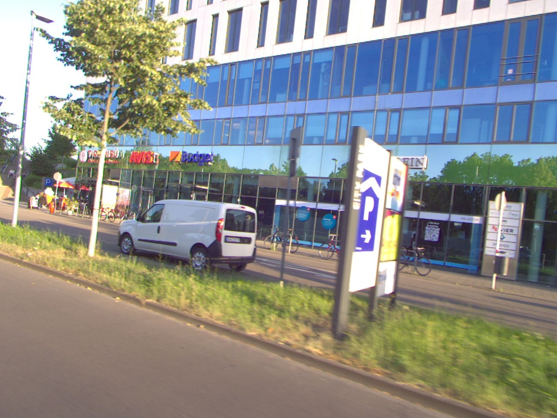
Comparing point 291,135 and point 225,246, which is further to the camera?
point 225,246

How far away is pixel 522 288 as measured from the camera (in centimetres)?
1375

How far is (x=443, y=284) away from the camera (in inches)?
514

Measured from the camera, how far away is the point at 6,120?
1642 cm

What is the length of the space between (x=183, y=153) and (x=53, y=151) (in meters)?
40.9

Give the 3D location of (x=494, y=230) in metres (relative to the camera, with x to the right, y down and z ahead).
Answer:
(8.90, 0.84, 15.57)

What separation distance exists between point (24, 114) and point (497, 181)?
18.2m

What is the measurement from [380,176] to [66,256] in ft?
26.0

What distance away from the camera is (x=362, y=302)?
25.4 ft

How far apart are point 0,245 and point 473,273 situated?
55.6 ft

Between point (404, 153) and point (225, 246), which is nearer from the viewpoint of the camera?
point (225, 246)

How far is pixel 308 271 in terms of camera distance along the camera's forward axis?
42.3ft

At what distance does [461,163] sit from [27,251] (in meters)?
16.4

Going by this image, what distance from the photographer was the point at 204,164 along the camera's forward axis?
25.3 metres

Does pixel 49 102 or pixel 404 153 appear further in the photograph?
pixel 404 153

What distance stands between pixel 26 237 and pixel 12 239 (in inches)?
30.7

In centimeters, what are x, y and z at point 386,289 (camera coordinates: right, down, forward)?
(203, 146, 707)

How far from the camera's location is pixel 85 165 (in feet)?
108

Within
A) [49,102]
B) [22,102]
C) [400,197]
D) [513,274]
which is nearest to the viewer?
[400,197]

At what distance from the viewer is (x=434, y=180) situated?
17.5m

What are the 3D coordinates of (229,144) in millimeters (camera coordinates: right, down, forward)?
(-3140, -3957, 24563)

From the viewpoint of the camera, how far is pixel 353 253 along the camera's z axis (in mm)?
5325

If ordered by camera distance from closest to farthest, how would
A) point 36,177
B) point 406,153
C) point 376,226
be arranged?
point 376,226 < point 406,153 < point 36,177
